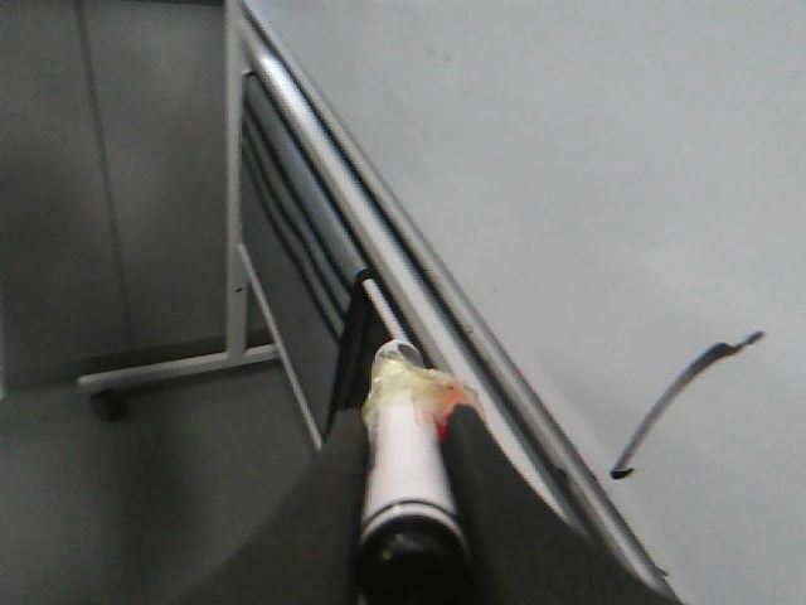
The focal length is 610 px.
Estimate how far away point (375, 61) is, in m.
0.46
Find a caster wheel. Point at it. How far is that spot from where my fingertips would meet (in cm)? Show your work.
Where the fingertips would meet: at (411, 457), depth ~ 11.7 cm
Caster wheel: at (107, 403), depth ~ 116.7 cm
Ahead = object depth - fingertip depth = 116.7 - 11.7 = 105.0 cm
Right of the fingertips ~ -56.5 cm
Down from the fingertips ~ 18.3 cm
Straight-line distance = sqrt(ahead**2 + right**2 + down**2) = sqrt(105.0**2 + (-56.5)**2 + 18.3**2) = 120.6 cm
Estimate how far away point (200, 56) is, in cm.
81.9
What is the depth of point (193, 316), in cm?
116.0
